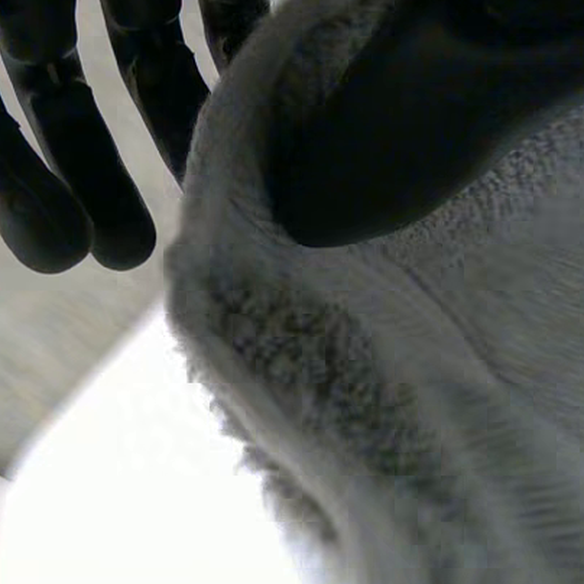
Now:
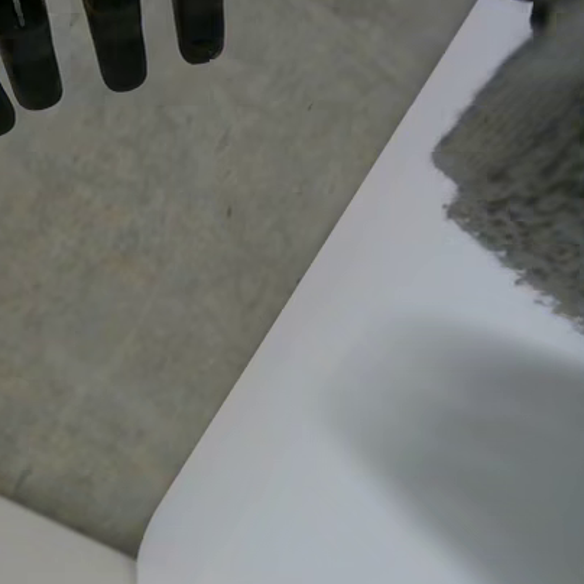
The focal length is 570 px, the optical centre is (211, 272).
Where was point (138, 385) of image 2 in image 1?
[35, 328]
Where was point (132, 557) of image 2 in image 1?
[0, 476]
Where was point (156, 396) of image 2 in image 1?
[49, 341]
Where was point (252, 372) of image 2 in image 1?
[136, 333]
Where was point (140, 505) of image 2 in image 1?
[18, 432]
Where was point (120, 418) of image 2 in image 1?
[14, 354]
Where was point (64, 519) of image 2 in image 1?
out of view
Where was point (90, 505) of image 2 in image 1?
out of view
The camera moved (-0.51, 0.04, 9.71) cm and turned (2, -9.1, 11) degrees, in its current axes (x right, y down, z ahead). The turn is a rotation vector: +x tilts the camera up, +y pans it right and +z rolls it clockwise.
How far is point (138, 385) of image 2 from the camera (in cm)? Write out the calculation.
In image 1: (35, 328)
Lens distortion: small
Corrected for the turn = (35, 328) rotated by (-2, 9.1, -11) degrees = (144, 369)
Disparity in y = 369 - 385 = -16 px
Pixels from centre = 369 - 272 = 97 px
Depth = (focal length · move down - pixels from centre · move ahead) / disparity = (570 · 0.04 - 97 · 9.71) / (-16) = (22.8 - 941.87) / (-16) = -919.07 / (-16) = 57.4 cm
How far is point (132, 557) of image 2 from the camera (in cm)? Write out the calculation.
In image 1: (0, 476)
Lens distortion: small
Corrected for the turn = (0, 476) rotated by (-2, 9.1, -11) degrees = (138, 517)
Disparity in y = 517 - 557 = -40 px
Pixels from centre = 517 - 272 = 245 px
Depth = (focal length · move down - pixels from centre · move ahead) / disparity = (570 · 0.04 - 245 · 9.71) / (-40) = (22.8 - 2378.95) / (-40) = -2356.15 / (-40) = 58.9 cm
